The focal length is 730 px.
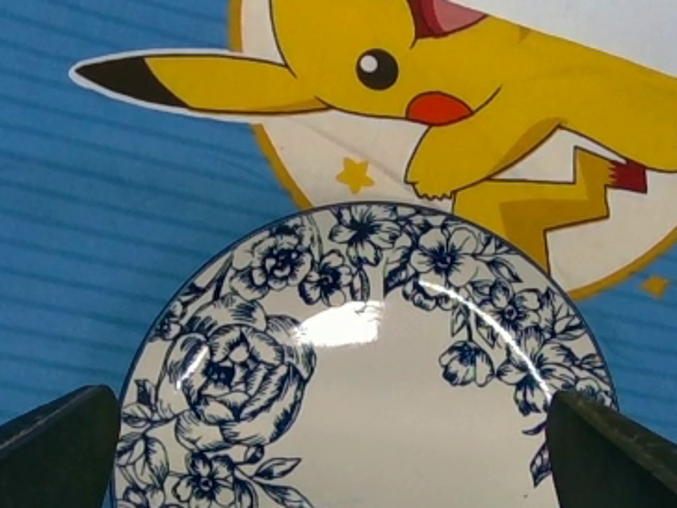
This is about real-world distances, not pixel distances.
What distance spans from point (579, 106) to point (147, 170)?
0.660ft

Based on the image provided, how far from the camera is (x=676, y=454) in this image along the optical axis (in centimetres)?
10.0

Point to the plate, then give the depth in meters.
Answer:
(367, 458), 0.305 meters

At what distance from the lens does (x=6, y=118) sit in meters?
0.305

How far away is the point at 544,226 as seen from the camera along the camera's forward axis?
33.7 cm

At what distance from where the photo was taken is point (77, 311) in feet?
0.982

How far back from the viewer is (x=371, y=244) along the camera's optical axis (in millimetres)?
311

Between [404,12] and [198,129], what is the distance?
109 millimetres

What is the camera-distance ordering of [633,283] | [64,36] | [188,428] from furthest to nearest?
1. [633,283]
2. [64,36]
3. [188,428]

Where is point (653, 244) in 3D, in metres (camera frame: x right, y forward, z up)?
(0.151, 0.346, 0.004)

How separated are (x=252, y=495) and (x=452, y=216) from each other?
0.144m

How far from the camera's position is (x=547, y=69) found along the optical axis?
349 mm

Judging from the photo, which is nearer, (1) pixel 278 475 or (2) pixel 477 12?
(1) pixel 278 475

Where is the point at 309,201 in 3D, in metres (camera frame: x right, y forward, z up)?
(-0.012, 0.321, 0.022)

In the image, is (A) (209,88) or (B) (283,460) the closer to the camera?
(B) (283,460)

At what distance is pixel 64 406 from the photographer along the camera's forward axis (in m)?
0.128

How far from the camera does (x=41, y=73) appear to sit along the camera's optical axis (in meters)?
0.310

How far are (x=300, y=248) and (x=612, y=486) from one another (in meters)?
0.208
